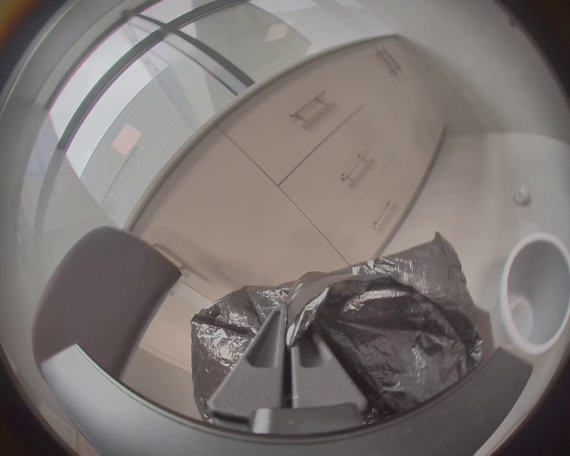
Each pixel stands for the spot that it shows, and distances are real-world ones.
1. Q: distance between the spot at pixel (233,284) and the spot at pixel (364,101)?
74.8 cm
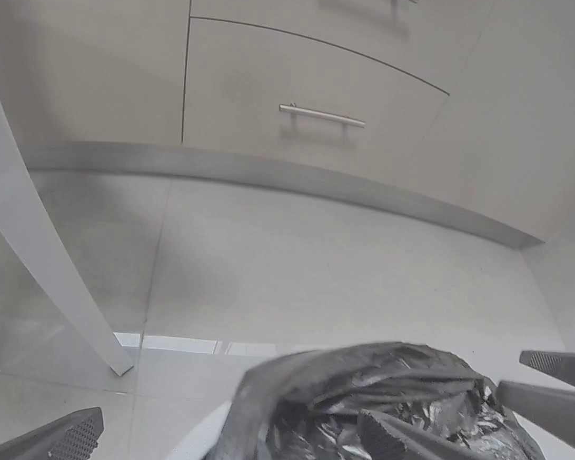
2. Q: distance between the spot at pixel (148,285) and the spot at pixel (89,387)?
18.0 cm
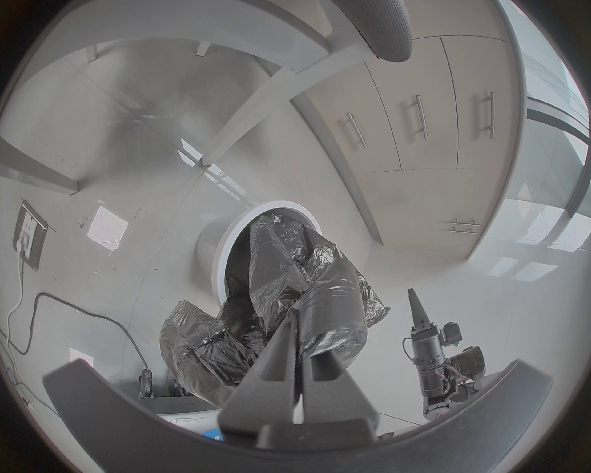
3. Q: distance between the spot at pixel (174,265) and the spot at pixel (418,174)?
88.4 cm
